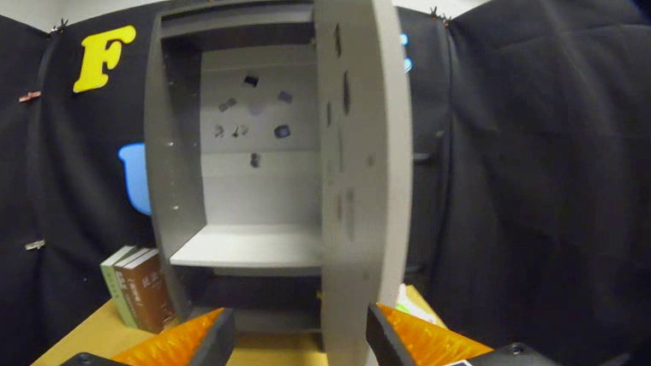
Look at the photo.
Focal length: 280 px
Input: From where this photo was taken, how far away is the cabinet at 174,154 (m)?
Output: 0.577 meters, roughly.
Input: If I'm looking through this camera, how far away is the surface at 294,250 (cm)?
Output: 58.7 centimeters, roughly.
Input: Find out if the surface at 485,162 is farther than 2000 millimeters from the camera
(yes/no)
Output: no
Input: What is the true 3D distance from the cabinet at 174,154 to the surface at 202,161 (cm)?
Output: Roughly 19.0 centimeters.
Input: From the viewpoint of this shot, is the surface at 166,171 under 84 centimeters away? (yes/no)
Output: yes
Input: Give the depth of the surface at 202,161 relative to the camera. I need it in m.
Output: I'd estimate 0.766 meters.
